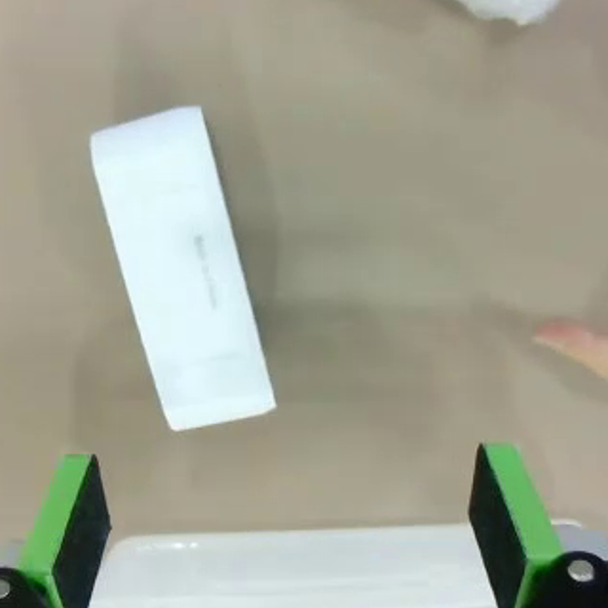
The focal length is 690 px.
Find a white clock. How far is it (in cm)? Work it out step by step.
Position in the image: (185, 270)
Opposite edges: (142, 118), (219, 422)
Size in pixels = sqrt((219 - 142)^2 + (422 - 118)^2) = 314 px
Real size: about 13.1 cm
Distance = focal length * real size / size in pixels = 690 * 13.1 / 314 = 28.8 cm
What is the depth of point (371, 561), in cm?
33.2
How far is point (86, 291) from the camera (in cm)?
34.5
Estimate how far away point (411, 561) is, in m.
0.33
